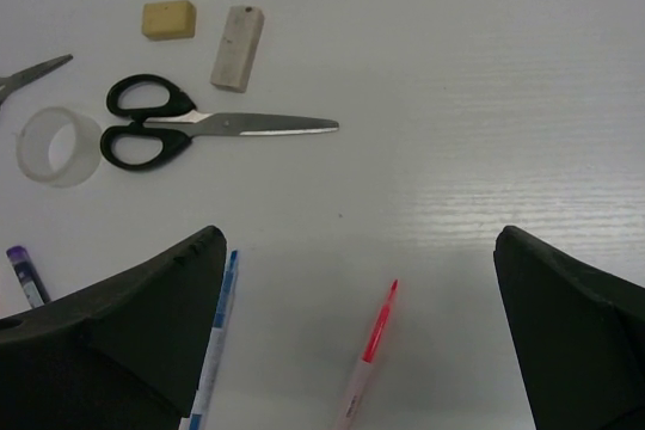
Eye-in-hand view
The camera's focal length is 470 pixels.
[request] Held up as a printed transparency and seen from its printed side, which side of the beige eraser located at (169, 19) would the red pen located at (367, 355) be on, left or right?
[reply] right
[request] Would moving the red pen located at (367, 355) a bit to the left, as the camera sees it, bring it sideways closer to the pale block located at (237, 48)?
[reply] yes
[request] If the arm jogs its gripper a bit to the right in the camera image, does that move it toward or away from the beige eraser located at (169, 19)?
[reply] away from
